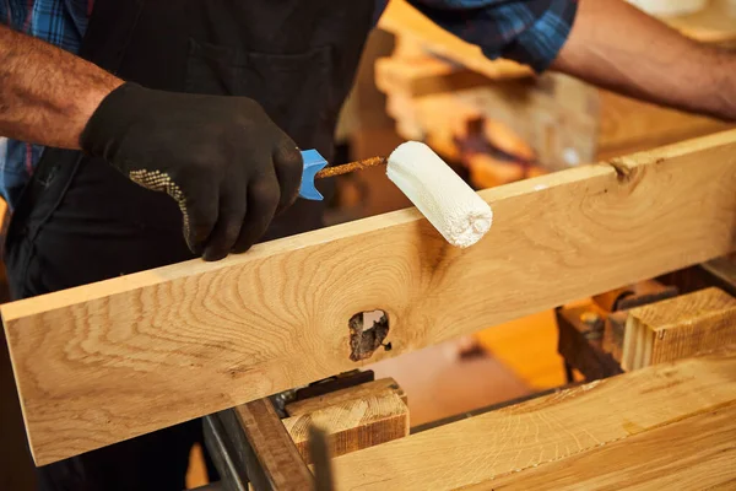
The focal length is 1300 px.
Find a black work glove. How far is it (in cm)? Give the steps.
Position in the image: (200, 160)
Edge pixels: (97, 108), (288, 204)
Span in the image = √((288 − 97)² + (204 − 108)²) = 214 px
Physical span ≈ 13.6 cm
Depth = focal length × physical span / span in the image = 1300 × 13.6 / 214 = 82.6 cm
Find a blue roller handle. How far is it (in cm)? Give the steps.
Position in the image: (309, 174)
Edge pixels: (309, 199), (313, 150)
Span in the image = √((313 − 309)² + (199 − 150)²) = 49 px
Physical span ≈ 3.3 cm
Depth = focal length × physical span / span in the image = 1300 × 3.3 / 49 = 87.6 cm
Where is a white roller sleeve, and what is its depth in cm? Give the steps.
Position in the image: (439, 194)
Edge pixels: (396, 149), (481, 237)
Span in the image = √((481 − 396)² + (237 − 149)²) = 122 px
Physical span ≈ 8.1 cm
Depth = focal length × physical span / span in the image = 1300 × 8.1 / 122 = 86.3 cm
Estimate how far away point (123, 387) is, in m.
0.832
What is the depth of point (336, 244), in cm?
85.5
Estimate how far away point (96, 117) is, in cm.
84.7
